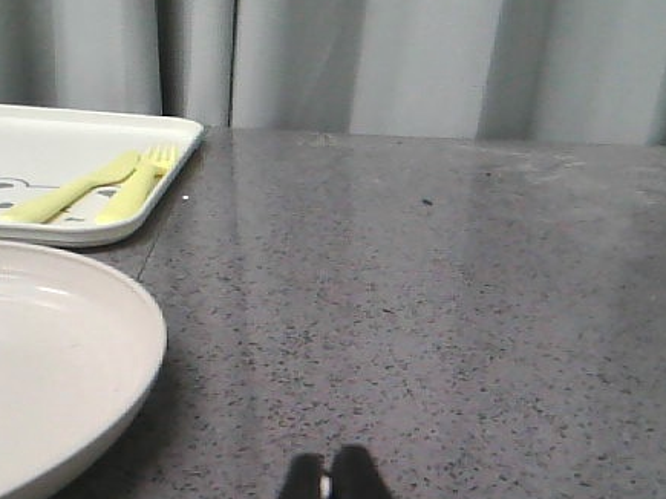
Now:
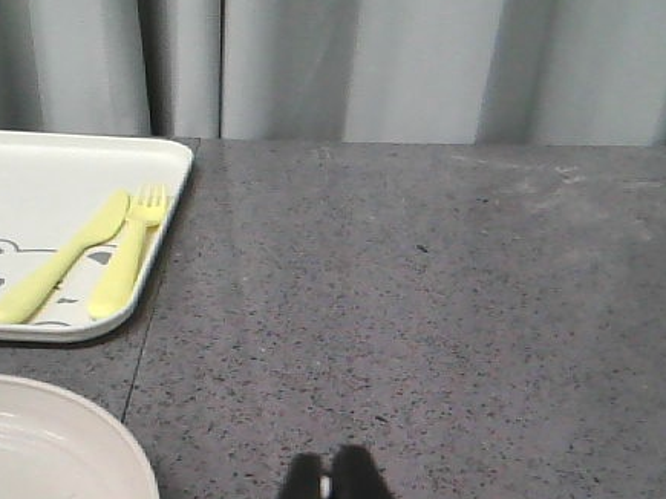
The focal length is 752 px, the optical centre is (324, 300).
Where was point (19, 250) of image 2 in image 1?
[29, 186]
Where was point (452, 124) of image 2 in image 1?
[455, 120]
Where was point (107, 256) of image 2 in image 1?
[115, 192]
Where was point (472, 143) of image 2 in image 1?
[474, 137]
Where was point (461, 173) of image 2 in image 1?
[464, 156]
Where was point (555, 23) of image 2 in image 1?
[552, 26]
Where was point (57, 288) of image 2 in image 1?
[65, 211]
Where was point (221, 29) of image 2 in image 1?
[234, 20]
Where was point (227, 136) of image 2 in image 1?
[236, 125]
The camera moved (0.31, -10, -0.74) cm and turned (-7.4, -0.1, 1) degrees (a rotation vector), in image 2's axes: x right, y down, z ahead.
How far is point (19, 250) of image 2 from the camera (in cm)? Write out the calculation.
Same point in image 1: (29, 186)
Lens distortion: small
Without the rotation = (29, 186) rotated by (7.4, 0.1, -1) degrees = (19, 90)
Shift in y = 90 - 250 = -160 px
Pixels from centre = 90 - 300 = -210 px
Depth = (focal length × move down - pixels from centre × move ahead) / shift = (752 × (-10) - (-210) × (-0.74)) / (-160) = (-7520 - 155.4) / (-160) = -7675.4 / (-160) = 48.0 cm
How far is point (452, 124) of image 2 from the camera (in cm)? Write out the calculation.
Same point in image 1: (455, 120)
Lens distortion: small
Without the rotation = (455, 120) rotated by (7.4, 0.1, -1) degrees = (458, 11)
Shift in y = 11 - 124 = -113 px
Pixels from centre = 11 - 300 = -289 px
Depth = (focal length × move down - pixels from centre × move ahead) / shift = (752 × (-10) - (-289) × (-0.74)) / (-113) = (-7520 - 213.86) / (-113) = -7733.86 / (-113) = 68.4 cm
